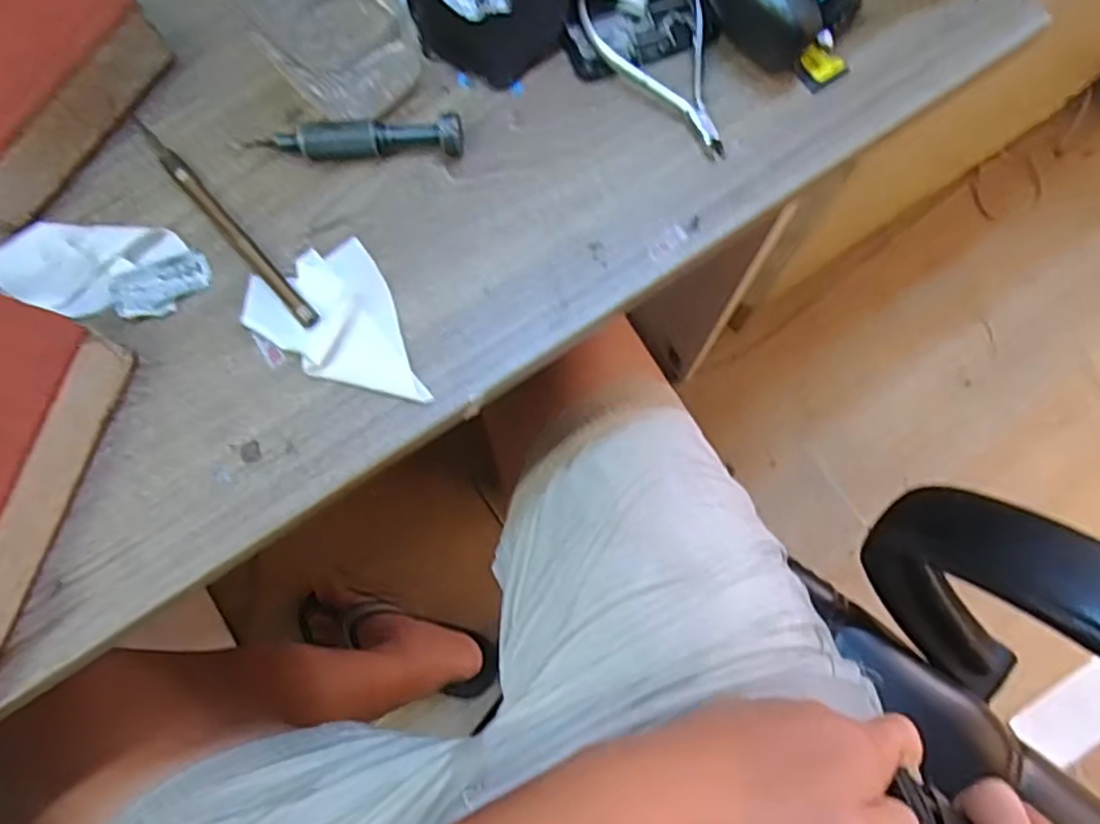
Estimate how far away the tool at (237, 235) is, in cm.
33.9
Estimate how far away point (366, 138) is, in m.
0.34
